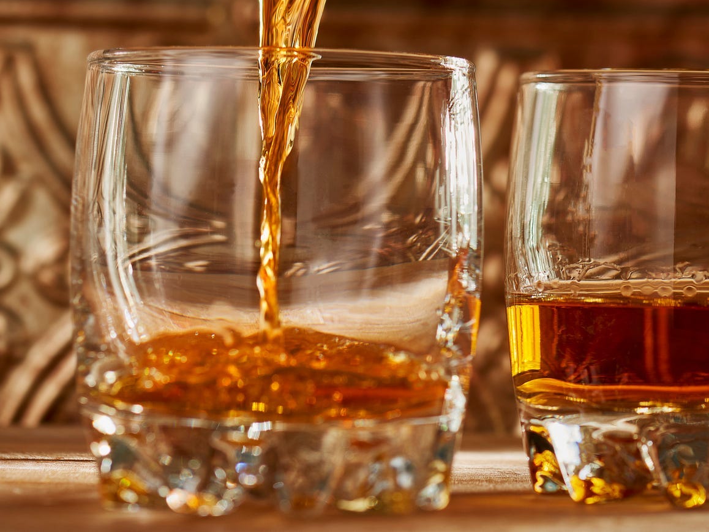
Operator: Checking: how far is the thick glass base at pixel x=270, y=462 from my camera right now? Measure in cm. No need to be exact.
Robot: Roughly 38cm.
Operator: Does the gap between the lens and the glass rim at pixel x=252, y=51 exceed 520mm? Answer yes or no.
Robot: No.
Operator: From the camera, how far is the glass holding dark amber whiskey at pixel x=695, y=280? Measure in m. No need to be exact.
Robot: Roughly 0.42m.
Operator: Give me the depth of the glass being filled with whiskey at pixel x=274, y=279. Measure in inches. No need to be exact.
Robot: Roughly 15in.
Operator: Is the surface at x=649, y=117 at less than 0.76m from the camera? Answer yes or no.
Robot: Yes.
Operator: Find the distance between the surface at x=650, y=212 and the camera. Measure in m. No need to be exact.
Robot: Roughly 0.42m.
